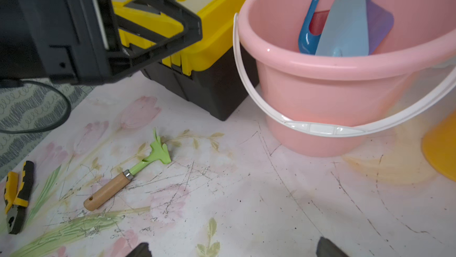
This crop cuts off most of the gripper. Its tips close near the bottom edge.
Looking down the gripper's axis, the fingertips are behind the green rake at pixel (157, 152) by 25.5 cm.
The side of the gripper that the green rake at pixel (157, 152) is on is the left.
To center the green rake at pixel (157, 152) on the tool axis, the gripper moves 15.5 cm to the left and 7.5 cm down.
